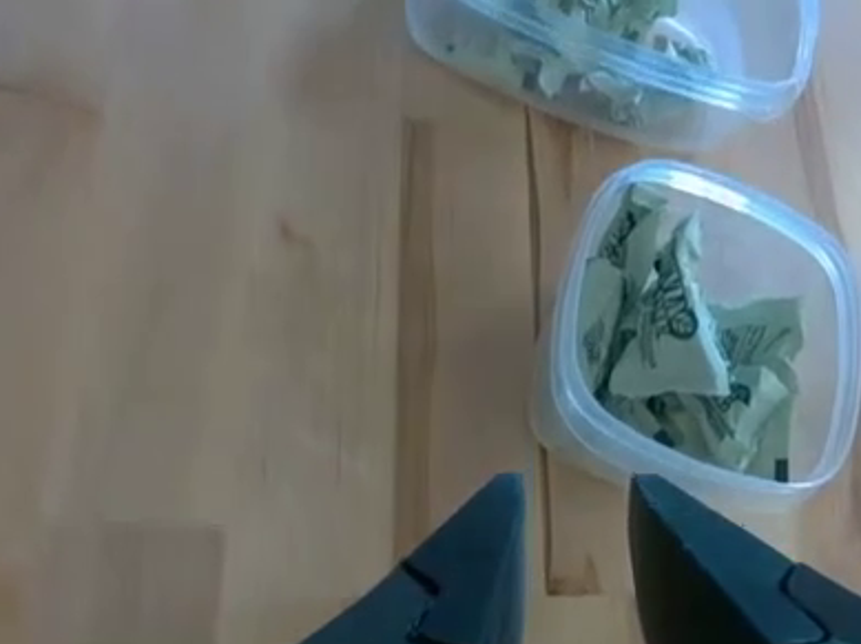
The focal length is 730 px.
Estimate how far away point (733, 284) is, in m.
0.210
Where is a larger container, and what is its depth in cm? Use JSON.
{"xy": [753, 29], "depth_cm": 28.1}
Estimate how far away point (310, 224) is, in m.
0.219
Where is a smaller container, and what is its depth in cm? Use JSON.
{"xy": [773, 257], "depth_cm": 20.6}
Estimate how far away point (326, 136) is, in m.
0.230
